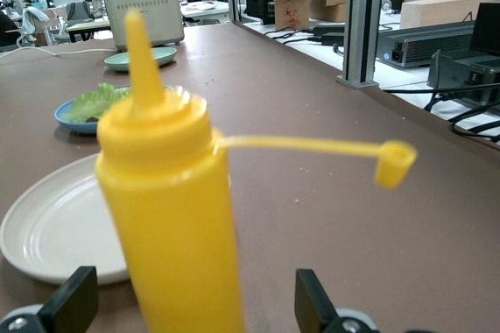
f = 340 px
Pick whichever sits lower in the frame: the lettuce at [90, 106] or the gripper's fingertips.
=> The gripper's fingertips are lower in the frame.
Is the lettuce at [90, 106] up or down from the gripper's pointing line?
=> Move up.
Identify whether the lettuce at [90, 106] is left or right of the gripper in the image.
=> Looks like left.
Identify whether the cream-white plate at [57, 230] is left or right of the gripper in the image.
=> Looks like left.
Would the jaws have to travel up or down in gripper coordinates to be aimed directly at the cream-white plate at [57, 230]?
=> It's down in the gripper's frame.
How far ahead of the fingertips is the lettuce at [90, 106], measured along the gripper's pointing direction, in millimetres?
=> It's 367 millimetres.
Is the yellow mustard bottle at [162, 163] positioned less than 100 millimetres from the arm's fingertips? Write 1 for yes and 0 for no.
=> 1
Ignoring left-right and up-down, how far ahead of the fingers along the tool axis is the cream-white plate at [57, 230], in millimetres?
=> The cream-white plate at [57, 230] is 132 millimetres ahead.
